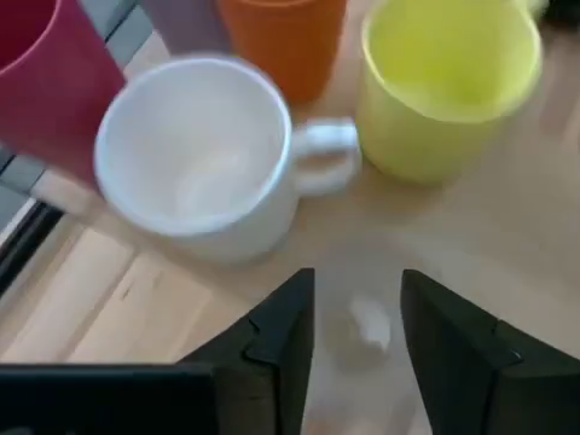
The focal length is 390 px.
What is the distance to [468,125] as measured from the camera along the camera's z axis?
0.17 metres

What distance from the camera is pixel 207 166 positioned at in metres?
0.22

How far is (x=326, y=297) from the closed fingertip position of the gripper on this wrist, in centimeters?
13.5

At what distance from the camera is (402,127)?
7.42 inches

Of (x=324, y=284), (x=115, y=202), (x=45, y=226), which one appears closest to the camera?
(x=115, y=202)

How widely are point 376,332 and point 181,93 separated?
16.9cm

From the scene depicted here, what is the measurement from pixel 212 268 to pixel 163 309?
17.3 cm

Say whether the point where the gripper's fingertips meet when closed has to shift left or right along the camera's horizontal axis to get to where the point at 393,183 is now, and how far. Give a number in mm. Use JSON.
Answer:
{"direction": "right", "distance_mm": 48}

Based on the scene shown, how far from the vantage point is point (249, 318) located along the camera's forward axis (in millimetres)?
76

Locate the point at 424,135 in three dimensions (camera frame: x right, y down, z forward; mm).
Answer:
(66, -40, 186)

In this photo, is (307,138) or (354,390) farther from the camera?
(354,390)

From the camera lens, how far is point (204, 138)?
0.21 m

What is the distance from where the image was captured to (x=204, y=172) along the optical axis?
0.22m

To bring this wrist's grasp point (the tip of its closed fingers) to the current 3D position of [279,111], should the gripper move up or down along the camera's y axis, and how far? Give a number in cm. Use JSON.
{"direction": "up", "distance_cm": 6.7}

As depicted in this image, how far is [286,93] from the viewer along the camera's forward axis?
0.26 metres

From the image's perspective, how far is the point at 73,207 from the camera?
0.27 meters

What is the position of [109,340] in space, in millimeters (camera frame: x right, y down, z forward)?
(-173, 118, 391)

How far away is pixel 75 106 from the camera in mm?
178

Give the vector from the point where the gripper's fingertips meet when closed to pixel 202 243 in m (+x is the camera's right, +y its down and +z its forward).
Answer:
(-0.061, -0.008, 0.076)

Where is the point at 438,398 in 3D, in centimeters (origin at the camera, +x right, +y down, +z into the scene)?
(3.1, 3.8, 7.8)

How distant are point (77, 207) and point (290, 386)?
25.2 centimetres

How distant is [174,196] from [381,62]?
0.445ft

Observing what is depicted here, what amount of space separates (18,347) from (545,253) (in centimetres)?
46.3

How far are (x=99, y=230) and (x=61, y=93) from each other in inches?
4.74

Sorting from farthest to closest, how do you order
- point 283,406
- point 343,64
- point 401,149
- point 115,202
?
point 343,64
point 401,149
point 115,202
point 283,406

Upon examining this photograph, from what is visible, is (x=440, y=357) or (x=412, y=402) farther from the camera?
(x=412, y=402)
